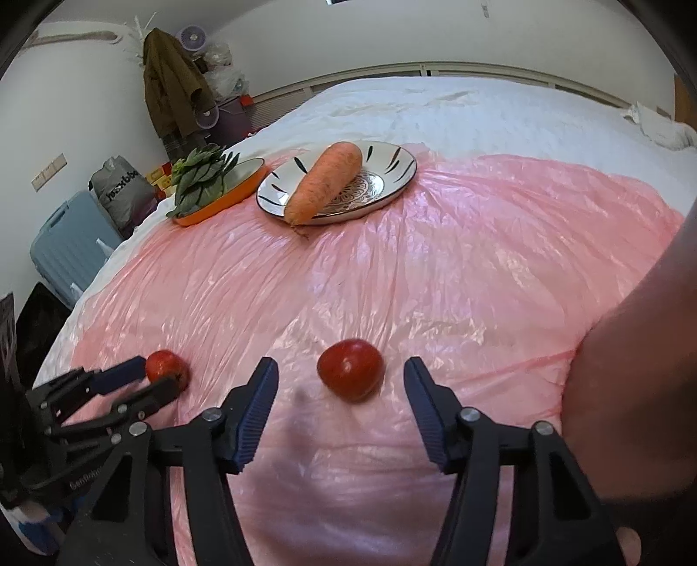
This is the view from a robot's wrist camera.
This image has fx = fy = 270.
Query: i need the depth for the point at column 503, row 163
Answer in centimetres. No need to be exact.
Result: roughly 23cm
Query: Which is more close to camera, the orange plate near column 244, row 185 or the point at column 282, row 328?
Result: the point at column 282, row 328
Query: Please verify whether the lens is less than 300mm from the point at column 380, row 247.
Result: yes
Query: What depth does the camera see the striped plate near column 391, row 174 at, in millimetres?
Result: roughly 284mm
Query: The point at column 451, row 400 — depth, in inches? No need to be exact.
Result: roughly 3in
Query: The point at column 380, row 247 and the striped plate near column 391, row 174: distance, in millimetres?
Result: roughly 137mm
